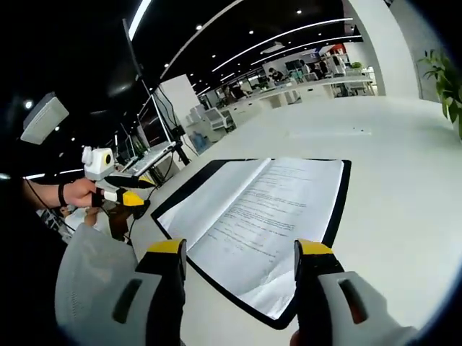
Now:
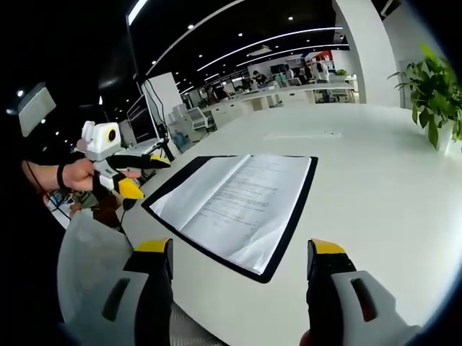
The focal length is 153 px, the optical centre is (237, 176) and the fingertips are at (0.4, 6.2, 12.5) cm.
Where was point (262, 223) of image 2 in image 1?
[284, 254]
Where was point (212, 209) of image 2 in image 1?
[224, 230]
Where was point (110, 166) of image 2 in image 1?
[110, 184]
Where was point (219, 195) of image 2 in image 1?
[233, 212]
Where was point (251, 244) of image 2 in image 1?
[268, 282]
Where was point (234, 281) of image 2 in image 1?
[246, 325]
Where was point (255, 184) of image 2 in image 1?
[278, 197]
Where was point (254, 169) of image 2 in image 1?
[276, 178]
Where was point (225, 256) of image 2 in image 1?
[237, 294]
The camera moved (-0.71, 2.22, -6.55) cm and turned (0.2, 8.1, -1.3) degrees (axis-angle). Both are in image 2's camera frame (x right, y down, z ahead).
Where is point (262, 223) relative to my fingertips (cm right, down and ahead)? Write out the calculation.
Same point in image 1: (284, 254)
Lens distortion: too large to triangulate
Depth ≈ 23.6 cm
Right of the camera ≈ 4.0 cm
Down from the camera ≈ 7.6 cm
From the fingertips = (right, down, depth) - fingertips = (4.0, 7.6, 23.6) - (0.4, 6.2, 12.5) = (3.6, 1.4, 11.1) cm
If I closed now, would that point be between the fingertips? no
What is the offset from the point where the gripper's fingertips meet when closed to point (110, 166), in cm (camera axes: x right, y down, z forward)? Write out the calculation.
Same point in image 1: (110, 184)
Lens distortion: too large to triangulate
Depth ≈ 20.6 cm
Right of the camera ≈ -23.0 cm
Down from the camera ≈ -1.7 cm
From the fingertips = (right, down, depth) - fingertips = (-23.0, -1.7, 20.6) - (0.4, 6.2, 12.5) = (-23.4, -7.9, 8.1) cm
If I closed now, would that point be between the fingertips? no
